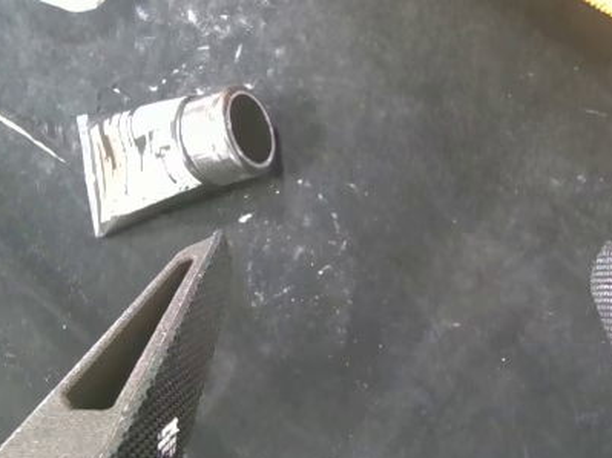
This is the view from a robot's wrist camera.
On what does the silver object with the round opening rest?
On a dark, scuffed surface.
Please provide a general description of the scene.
A silver, tubular object with a round opening at one end and a flattened opposite end lies on a dark surface marked with pale specks and scuffs. A dark gripper finger with a textured side extends from the lower left. Small parts of other objects, including something yellow at the upper right, appear at the edges of the view.
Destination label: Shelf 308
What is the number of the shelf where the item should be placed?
Shelf 308.
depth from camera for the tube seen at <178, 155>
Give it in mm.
254
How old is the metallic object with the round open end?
Its age cannot be determined from the photo.
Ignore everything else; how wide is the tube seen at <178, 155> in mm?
50
